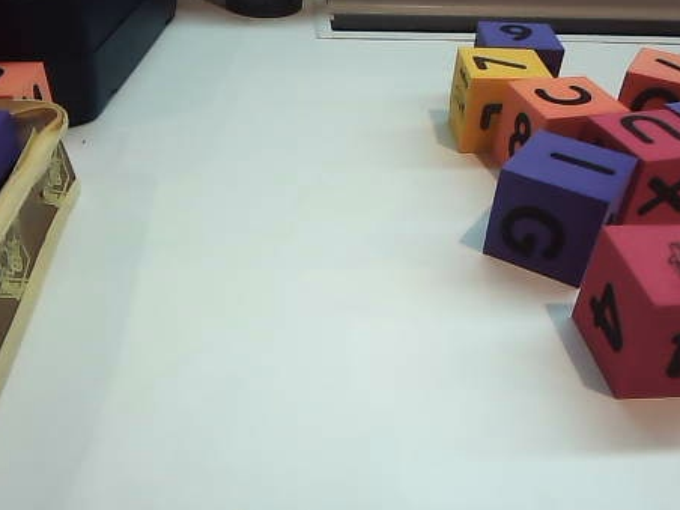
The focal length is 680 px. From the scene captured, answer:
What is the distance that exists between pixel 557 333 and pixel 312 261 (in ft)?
0.398

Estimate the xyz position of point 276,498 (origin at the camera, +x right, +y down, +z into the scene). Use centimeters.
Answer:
(-2.2, 8.4, 23.3)

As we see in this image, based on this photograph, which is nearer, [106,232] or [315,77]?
[106,232]

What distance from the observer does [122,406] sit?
0.263m

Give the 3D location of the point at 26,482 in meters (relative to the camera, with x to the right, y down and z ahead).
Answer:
(-0.108, 0.079, 0.235)

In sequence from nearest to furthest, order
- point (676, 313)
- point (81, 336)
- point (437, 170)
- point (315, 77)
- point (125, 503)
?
1. point (125, 503)
2. point (676, 313)
3. point (81, 336)
4. point (437, 170)
5. point (315, 77)

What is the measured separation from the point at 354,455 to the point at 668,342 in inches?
4.93

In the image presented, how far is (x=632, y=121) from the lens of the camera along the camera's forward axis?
370 mm

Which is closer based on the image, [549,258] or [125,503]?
[125,503]

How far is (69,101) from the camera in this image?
43.5 centimetres

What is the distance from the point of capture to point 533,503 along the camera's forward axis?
0.236m

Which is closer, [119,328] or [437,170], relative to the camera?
[119,328]

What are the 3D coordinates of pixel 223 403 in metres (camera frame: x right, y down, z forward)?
(-0.046, 0.058, 0.266)

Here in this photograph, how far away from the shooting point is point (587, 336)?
30.0cm

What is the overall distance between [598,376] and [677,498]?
58mm

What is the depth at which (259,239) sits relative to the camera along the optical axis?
0.356 metres

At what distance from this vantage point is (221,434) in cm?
25.4

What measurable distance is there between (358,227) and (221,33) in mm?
313

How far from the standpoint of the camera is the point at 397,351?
0.963ft

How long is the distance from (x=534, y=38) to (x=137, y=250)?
30.4 centimetres

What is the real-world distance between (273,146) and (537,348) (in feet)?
0.722

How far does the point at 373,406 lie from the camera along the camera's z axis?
0.268 m

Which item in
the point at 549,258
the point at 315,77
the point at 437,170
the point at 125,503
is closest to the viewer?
the point at 125,503
